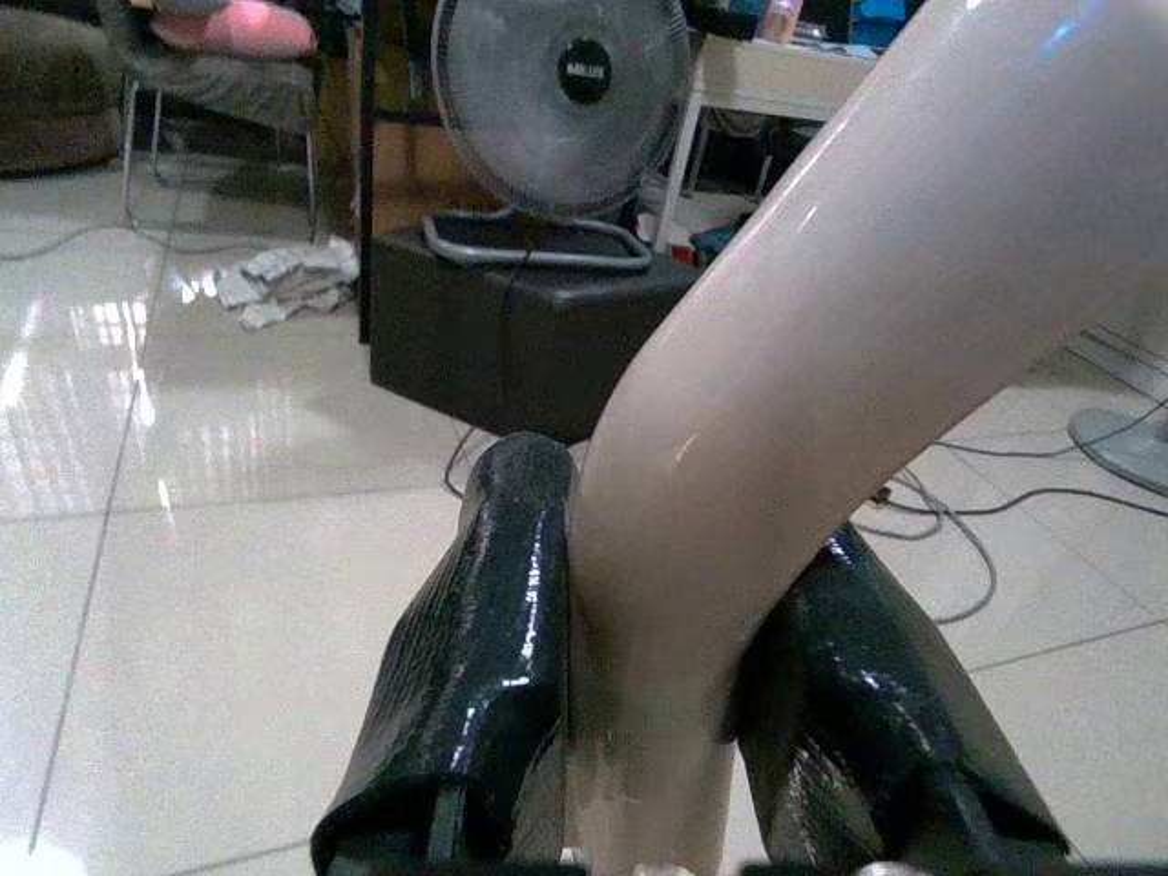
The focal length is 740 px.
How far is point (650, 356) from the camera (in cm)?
6.4
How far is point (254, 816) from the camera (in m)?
0.722
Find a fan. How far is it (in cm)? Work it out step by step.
Position in the image: (561, 92)
Edge pixels: (446, 127), (672, 136)
Span in the image = √((672 - 446)² + (136 - 127)²) = 226 px
Real span ≈ 36.7 cm
Depth = focal length × real span / span in the image = 740 × 36.7 / 226 = 120.2 cm
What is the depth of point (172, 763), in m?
0.749
